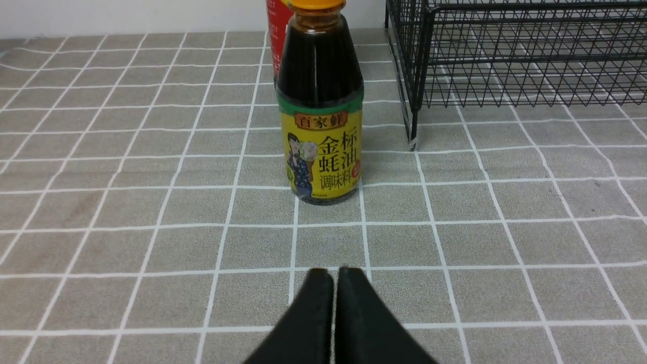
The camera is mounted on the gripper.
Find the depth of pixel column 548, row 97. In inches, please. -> 17.4 inches
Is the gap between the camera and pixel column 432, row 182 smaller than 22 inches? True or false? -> true
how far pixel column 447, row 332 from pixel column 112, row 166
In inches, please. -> 11.2 inches
